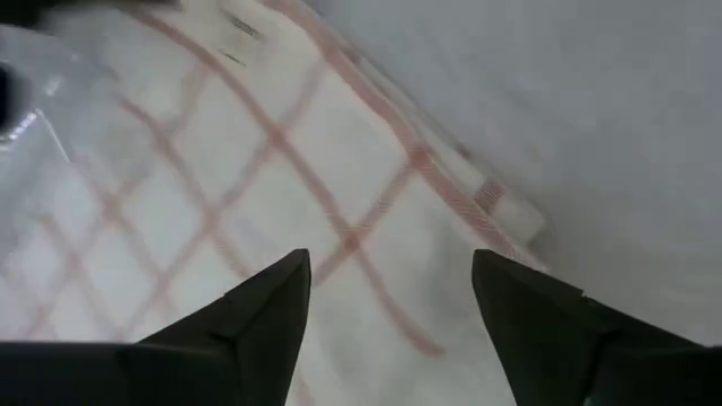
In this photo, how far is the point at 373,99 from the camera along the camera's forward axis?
15.0cm

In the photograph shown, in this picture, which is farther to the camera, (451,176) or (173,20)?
(173,20)

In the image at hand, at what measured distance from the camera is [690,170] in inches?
4.27

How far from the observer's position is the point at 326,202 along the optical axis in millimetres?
156

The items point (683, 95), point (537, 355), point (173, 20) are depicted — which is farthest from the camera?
point (173, 20)

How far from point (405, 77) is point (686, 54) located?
0.295ft

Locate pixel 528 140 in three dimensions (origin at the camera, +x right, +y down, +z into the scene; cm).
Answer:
(5.8, -2.3, 12.8)

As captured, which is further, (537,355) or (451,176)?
(451,176)

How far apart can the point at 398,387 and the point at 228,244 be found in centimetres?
10.0

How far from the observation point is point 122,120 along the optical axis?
0.206 meters

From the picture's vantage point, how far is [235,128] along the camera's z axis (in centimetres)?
17.6

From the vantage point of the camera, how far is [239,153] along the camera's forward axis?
0.174 meters

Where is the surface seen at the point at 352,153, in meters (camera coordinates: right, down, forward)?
(-0.005, -0.022, 0.152)

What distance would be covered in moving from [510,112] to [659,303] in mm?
77

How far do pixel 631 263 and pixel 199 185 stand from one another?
0.600ft

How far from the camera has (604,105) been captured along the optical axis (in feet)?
0.389

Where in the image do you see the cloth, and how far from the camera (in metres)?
(372, 214), 0.148 metres

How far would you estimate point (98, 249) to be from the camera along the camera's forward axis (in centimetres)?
21.1
